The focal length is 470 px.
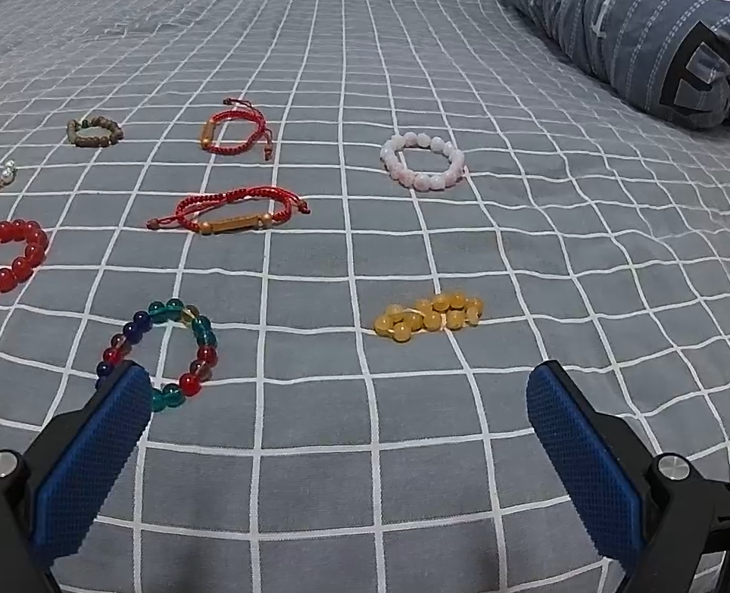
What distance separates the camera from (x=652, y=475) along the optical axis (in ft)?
0.227

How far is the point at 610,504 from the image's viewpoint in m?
0.072

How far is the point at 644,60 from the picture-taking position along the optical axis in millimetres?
473

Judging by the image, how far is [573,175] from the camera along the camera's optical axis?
1.184ft

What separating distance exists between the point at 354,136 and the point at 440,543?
312mm

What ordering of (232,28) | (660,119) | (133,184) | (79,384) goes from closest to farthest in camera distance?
(79,384), (133,184), (660,119), (232,28)

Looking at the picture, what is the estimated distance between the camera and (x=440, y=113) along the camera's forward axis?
422mm

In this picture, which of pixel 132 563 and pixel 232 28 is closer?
pixel 132 563

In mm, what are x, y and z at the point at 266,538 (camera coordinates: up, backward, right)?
(-96, -162, -37)

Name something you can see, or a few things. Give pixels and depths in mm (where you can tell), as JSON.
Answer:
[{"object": "folded quilt", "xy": [650, 10], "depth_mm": 429}, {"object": "yellow bead bracelet", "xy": [428, 319]}, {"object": "multicoloured bead bracelet", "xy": [159, 355]}, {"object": "red cord bracelet", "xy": [229, 209]}, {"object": "pink bead bracelet", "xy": [422, 162]}, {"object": "brown bead bracelet", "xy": [95, 132]}]

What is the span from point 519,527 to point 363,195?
9.07 inches

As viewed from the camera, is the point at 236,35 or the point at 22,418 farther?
the point at 236,35

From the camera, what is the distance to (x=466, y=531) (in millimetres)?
170

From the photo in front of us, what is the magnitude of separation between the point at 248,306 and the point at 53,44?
65.9 cm

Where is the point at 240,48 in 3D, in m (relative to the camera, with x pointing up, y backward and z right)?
(0.324, -0.534, -0.164)

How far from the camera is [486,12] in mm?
800

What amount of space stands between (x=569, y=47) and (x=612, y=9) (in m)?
0.150

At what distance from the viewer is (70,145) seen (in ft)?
1.069
